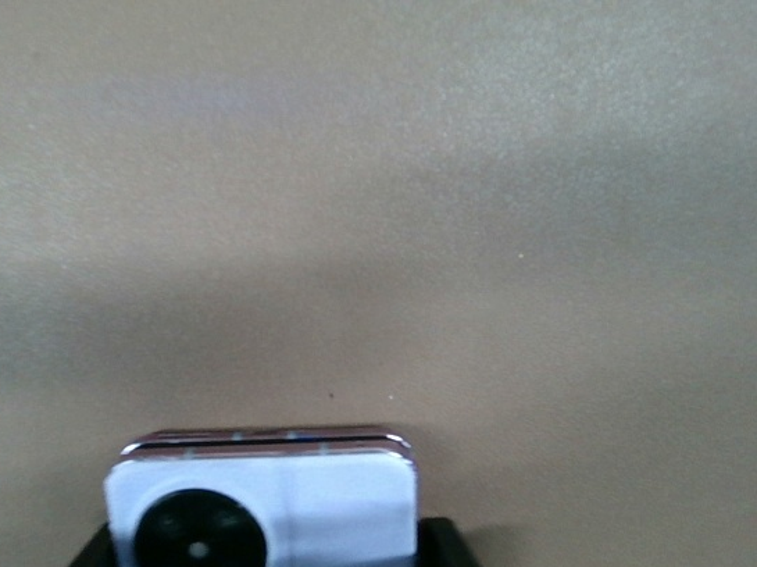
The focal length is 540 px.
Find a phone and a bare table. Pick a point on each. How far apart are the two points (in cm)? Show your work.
Phone: at (265, 542), depth ~ 12.4 cm
Bare table: at (313, 210), depth ~ 12.2 cm
Difference in the image plane ~ 7.7 cm
Depth difference = 12.4 - 12.2 = 0.2 cm
Distance = sqrt(difference in the image plane**2 + depth difference**2) = sqrt(7.7**2 + 0.2**2) = 7.7 cm
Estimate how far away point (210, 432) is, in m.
0.133
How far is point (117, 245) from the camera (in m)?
0.125
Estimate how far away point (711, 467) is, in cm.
13.3
